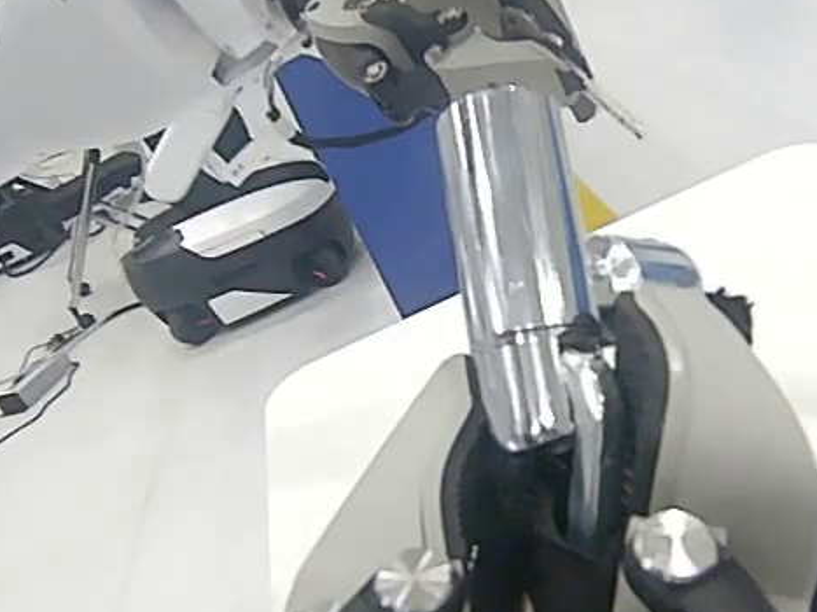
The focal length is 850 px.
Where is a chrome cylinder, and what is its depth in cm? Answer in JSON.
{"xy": [508, 264], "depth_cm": 11.2}
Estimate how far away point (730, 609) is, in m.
0.080
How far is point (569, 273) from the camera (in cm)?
11.2
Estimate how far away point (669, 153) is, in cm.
276.6
